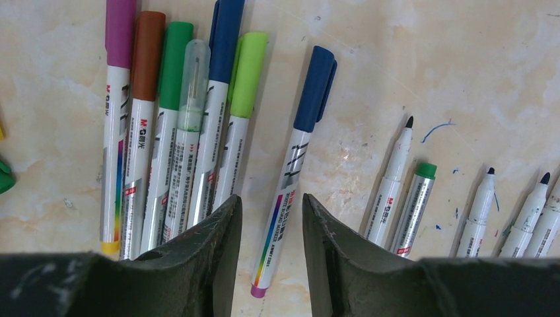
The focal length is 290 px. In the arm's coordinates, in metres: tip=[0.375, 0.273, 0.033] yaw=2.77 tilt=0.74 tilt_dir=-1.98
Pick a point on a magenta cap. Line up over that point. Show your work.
Magenta cap: pixel (119, 13)
Spot straight below the gripper: (272, 194)
Error right in the image ~ -0.072 m
Error up in the image ~ 0.090 m
Image right, in the arm's axes = (cos(yaw), sin(yaw)) = (cos(2.77), sin(2.77)) = (-0.932, 0.363)
Image up, in the arm's axes = (-sin(yaw), cos(yaw)) = (-0.363, -0.932)
Move = error right * image right + error up * image up = -0.072 * (-0.932, 0.363) + 0.090 * (-0.363, -0.932) = (0.034, -0.110) m
New position = tip + move = (0.375, 0.273) + (0.034, -0.110) = (0.409, 0.163) m
Length of the move = sqrt(0.034**2 + (-0.110)**2) = 0.115 m
Already lined up (within 0.02 m)? 0.115 >= 0.02, so no
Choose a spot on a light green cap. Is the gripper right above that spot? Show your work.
Light green cap: pixel (251, 43)
Spot straight below the gripper: (272, 194)
Error right in the image ~ -0.011 m
Error up in the image ~ 0.077 m
Image right, in the arm's axes = (cos(yaw), sin(yaw)) = (cos(2.77), sin(2.77)) = (-0.932, 0.363)
Image up, in the arm's axes = (-sin(yaw), cos(yaw)) = (-0.363, -0.932)
Move = error right * image right + error up * image up = -0.011 * (-0.932, 0.363) + 0.077 * (-0.363, -0.932) = (-0.018, -0.076) m
New position = tip + move = (0.375, 0.273) + (-0.018, -0.076) = (0.357, 0.197) m
Length of the move = sqrt((-0.018)**2 + (-0.076)**2) = 0.078 m
Lined up (within 0.02 m)? 0.078 >= 0.02, so no
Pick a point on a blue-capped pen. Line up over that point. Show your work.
Blue-capped pen: pixel (207, 170)
Spot straight below the gripper: (272, 194)
Error right in the image ~ -0.035 m
Error up in the image ~ 0.015 m
Image right, in the arm's axes = (cos(yaw), sin(yaw)) = (cos(2.77), sin(2.77)) = (-0.932, 0.363)
Image up, in the arm's axes = (-sin(yaw), cos(yaw)) = (-0.363, -0.932)
Move = error right * image right + error up * image up = -0.035 * (-0.932, 0.363) + 0.015 * (-0.363, -0.932) = (0.027, -0.027) m
New position = tip + move = (0.375, 0.273) + (0.027, -0.027) = (0.402, 0.246) m
Length of the move = sqrt(0.027**2 + (-0.027)**2) = 0.038 m
Already lined up (within 0.02 m)? 0.038 >= 0.02, so no
